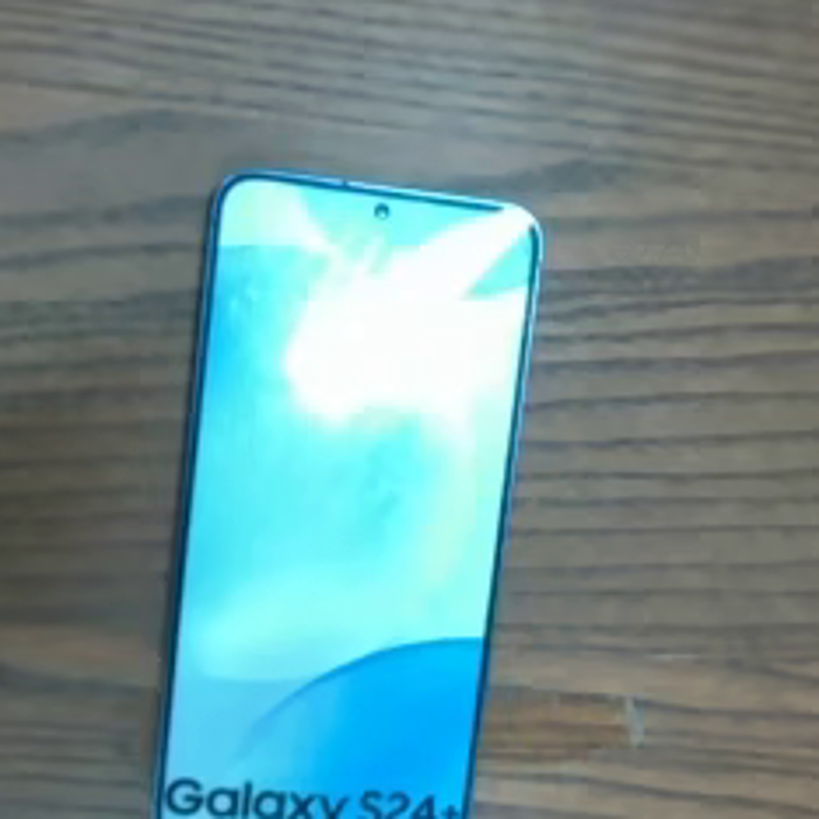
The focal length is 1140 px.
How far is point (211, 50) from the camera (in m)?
0.26
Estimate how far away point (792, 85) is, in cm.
27.5
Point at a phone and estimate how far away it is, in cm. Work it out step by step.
Pixel: (369, 288)
Endpoints: (181, 506), (497, 546)
Size in pixels = sqrt((497 - 181)^2 + (546 - 506)^2) = 319 px
Actual size: about 7.4 cm
Distance = focal length * actual size / size in pixels = 1140 * 7.4 / 319 = 26.4 cm
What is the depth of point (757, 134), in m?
0.28
